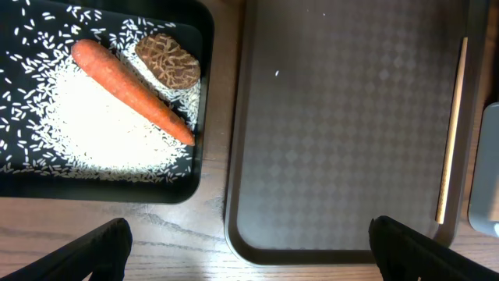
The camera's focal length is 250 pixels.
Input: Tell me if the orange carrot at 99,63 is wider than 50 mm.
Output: no
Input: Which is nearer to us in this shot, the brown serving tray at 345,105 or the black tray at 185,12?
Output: Should be the black tray.
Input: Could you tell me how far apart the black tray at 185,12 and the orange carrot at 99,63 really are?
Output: Roughly 94 mm.
